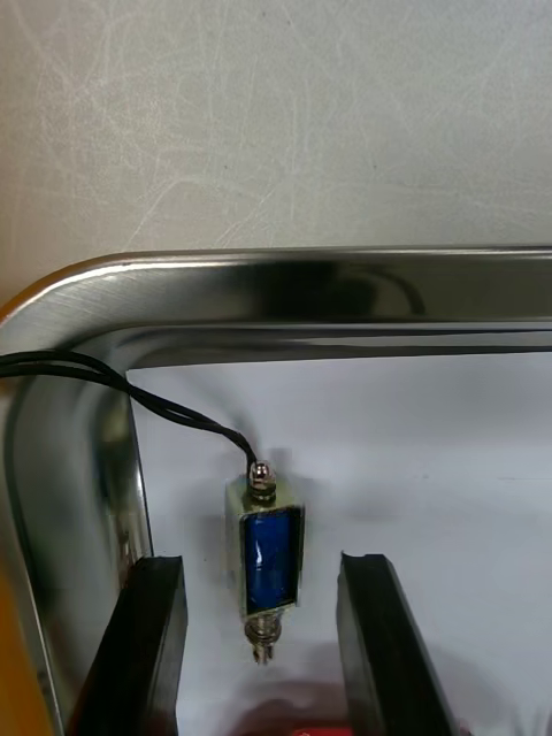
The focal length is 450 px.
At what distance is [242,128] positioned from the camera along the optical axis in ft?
0.30

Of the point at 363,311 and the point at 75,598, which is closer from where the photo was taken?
the point at 363,311

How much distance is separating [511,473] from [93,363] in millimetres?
101

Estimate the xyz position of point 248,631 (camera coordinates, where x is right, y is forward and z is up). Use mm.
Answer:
(-4, 111, -68)

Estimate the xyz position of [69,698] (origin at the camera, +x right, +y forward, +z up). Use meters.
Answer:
(-0.044, 0.100, -0.077)

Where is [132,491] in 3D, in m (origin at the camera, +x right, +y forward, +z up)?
(-0.033, 0.112, -0.033)

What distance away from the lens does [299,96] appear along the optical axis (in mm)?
90

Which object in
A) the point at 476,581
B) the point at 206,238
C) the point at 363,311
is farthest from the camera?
the point at 476,581

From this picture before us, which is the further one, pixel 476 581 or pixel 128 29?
pixel 476 581

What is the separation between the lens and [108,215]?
9.7 centimetres

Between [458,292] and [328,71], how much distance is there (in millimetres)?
53

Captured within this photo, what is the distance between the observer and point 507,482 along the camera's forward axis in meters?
0.11

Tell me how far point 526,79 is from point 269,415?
8.8 centimetres

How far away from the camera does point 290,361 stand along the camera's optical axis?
0.10 m

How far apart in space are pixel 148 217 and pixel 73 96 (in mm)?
28

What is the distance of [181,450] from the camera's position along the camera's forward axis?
110 millimetres

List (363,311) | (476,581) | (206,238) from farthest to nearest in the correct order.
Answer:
1. (476,581)
2. (206,238)
3. (363,311)

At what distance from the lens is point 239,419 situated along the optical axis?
108 millimetres

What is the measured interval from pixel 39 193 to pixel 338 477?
0.09 m

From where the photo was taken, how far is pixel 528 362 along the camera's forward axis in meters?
0.10

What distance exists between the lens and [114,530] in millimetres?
110

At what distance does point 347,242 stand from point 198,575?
0.09 m
